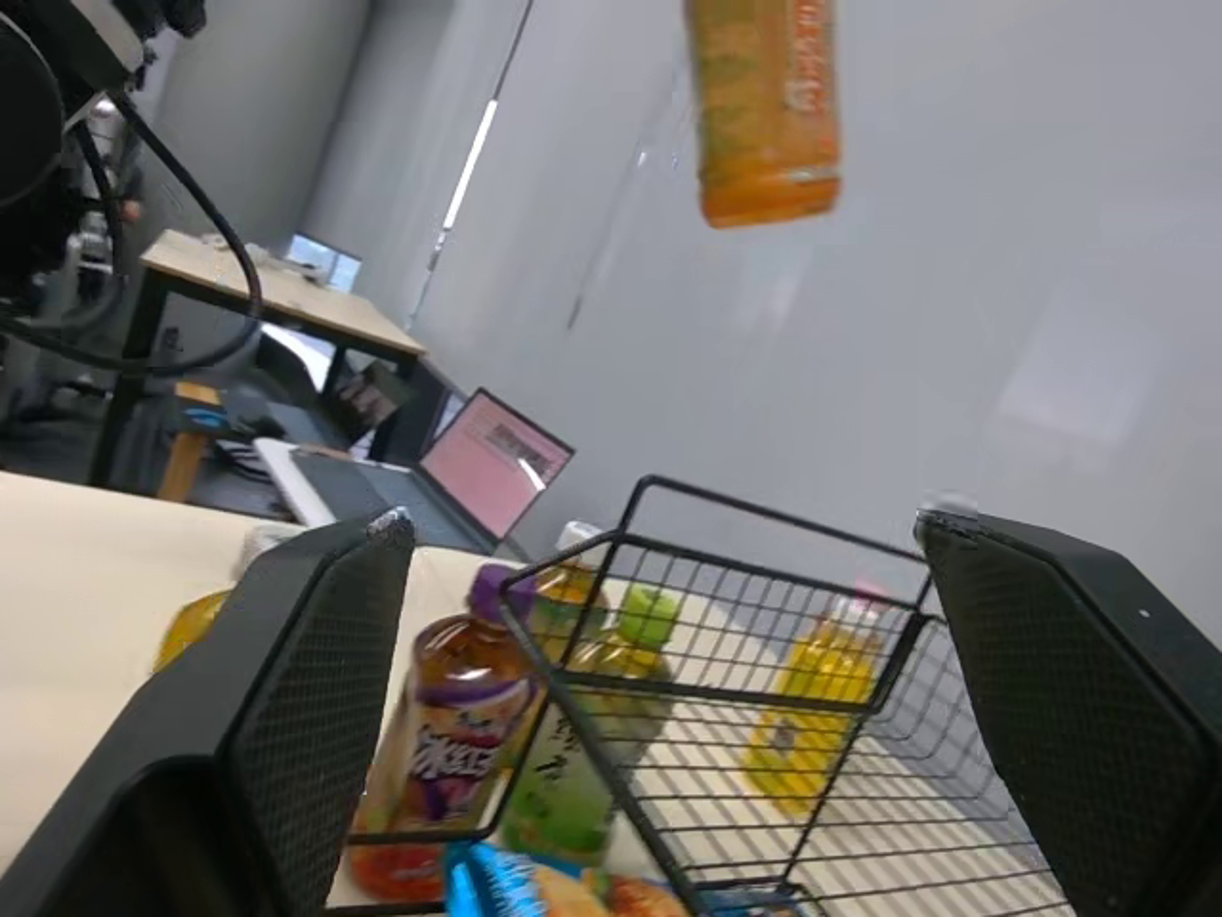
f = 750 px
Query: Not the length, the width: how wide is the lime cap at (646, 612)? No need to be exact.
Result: The lime cap at (646, 612) is roughly 1 in across.
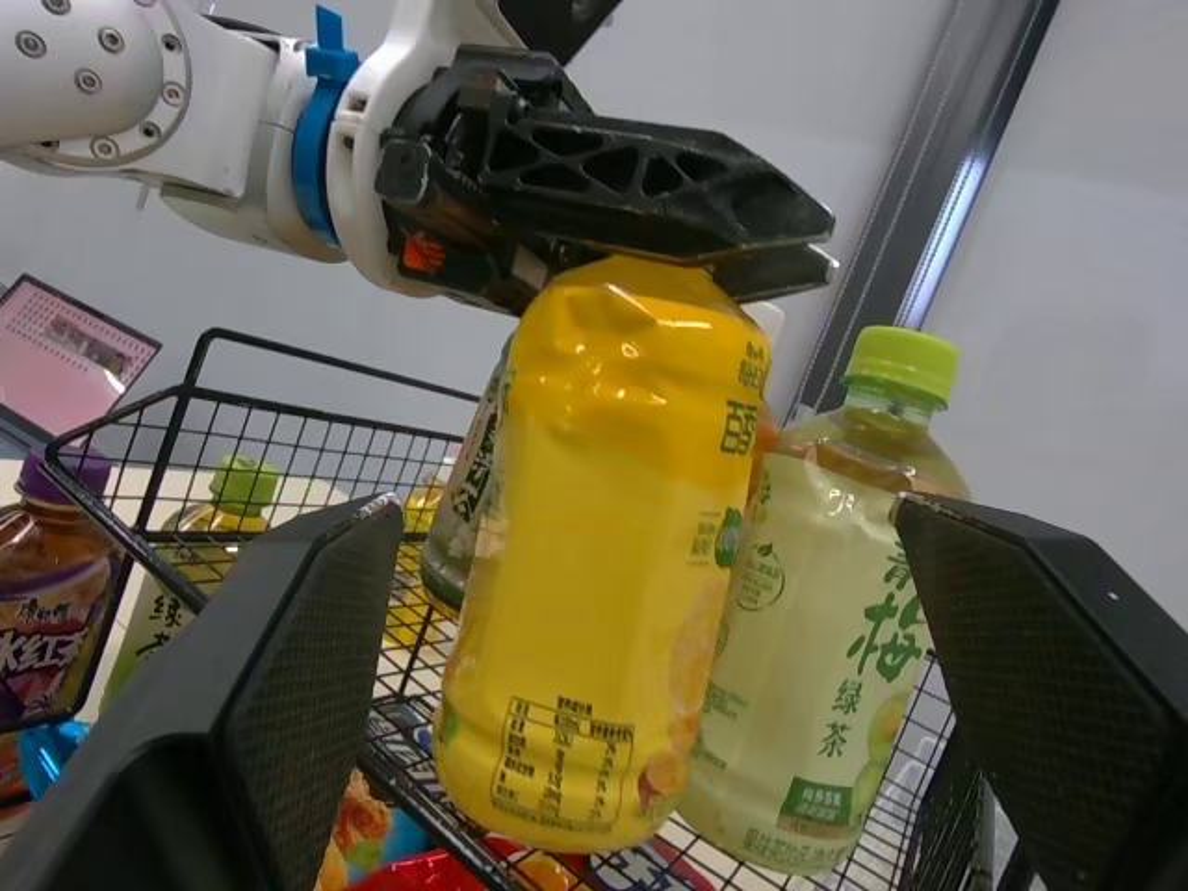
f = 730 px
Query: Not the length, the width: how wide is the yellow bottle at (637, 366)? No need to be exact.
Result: The yellow bottle at (637, 366) is roughly 2 in across.
